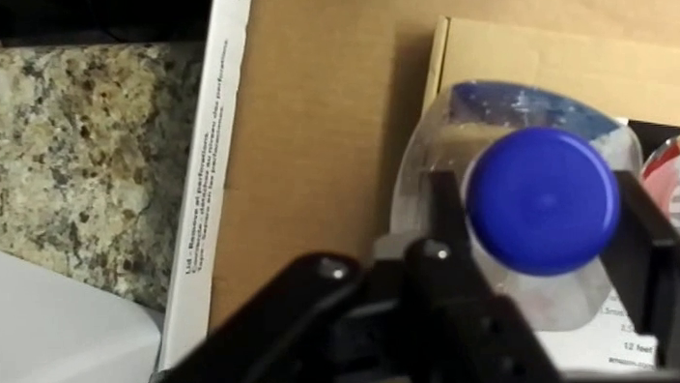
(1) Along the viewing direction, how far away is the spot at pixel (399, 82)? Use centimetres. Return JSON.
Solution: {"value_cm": 34.5}
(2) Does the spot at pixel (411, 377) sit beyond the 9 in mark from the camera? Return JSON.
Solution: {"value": false}
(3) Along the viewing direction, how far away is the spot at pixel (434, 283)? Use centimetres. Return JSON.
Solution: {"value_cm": 11.7}
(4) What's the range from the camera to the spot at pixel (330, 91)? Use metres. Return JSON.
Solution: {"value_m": 0.350}
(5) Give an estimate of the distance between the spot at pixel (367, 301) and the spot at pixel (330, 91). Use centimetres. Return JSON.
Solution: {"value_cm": 23.7}
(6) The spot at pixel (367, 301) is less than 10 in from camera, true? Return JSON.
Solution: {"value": true}
